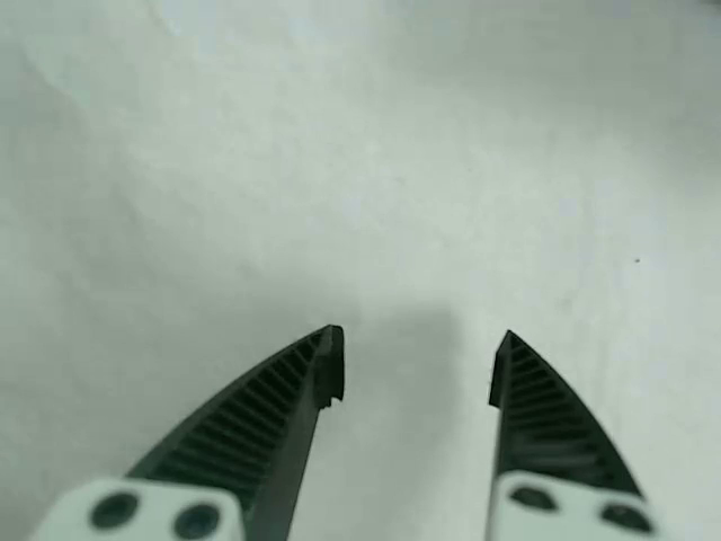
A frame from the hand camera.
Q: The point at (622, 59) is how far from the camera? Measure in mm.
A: I'd estimate 145 mm.
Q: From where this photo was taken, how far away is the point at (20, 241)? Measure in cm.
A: Approximately 13.2 cm.
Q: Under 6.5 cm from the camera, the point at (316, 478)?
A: No
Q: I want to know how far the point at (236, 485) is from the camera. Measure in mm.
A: 81 mm.
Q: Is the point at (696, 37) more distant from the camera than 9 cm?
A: Yes
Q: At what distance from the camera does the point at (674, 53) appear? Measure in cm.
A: Somewhere near 14.6 cm.
